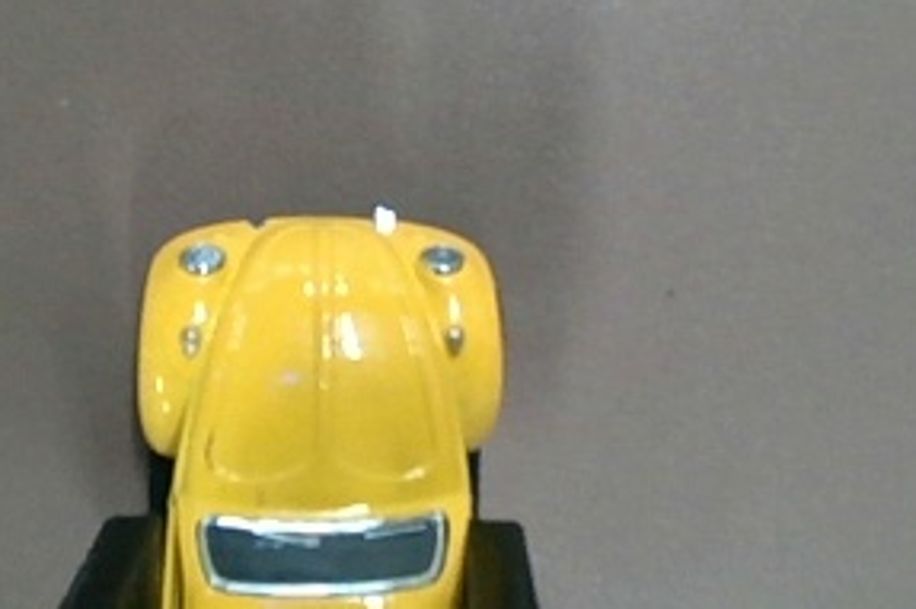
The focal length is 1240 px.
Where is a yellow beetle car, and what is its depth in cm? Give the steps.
Location: (317, 352)
Endpoints: (164, 557), (464, 557)
Size in pixels = 464 - 164 = 300 px
Real size ~ 3.4 cm
Distance from the camera = focal length * real size / size in pixels = 1240 * 3.4 / 300 = 14.1 cm
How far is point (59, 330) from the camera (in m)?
0.171
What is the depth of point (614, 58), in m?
0.174
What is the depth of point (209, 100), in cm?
17.2
